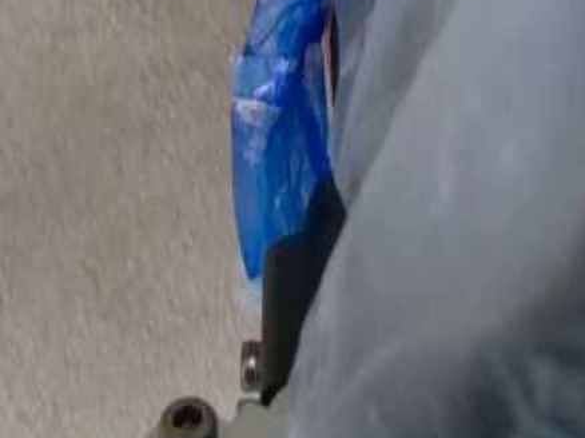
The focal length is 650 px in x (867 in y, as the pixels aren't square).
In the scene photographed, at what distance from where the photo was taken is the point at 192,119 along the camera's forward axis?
33.8 cm

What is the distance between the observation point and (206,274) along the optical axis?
13.68 inches

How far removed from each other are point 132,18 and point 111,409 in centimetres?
15.0

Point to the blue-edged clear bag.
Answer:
[582,250]

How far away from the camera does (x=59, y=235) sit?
0.319 meters

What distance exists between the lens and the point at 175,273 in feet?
1.119

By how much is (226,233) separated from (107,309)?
6.8 cm

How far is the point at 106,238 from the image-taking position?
0.327m

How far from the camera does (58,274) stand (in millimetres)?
321

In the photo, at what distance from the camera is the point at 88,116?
0.319 metres

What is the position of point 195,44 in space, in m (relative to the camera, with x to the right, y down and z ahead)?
(-0.050, -0.067, 0.335)

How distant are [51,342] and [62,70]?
0.332ft

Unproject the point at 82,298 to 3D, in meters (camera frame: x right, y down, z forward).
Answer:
(-0.106, 0.030, 0.326)

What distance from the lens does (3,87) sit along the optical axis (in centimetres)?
30.5
